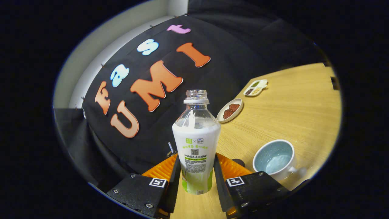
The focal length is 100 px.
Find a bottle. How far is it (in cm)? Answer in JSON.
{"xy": [196, 143], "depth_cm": 9.8}
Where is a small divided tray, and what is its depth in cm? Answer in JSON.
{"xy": [256, 87], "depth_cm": 48.4}
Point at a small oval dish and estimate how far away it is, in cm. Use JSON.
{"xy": [229, 110], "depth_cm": 51.3}
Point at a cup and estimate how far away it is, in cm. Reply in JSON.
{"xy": [274, 158], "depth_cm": 11.6}
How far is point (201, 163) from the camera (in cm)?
10.6
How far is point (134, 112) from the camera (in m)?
0.64
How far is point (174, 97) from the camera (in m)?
0.65
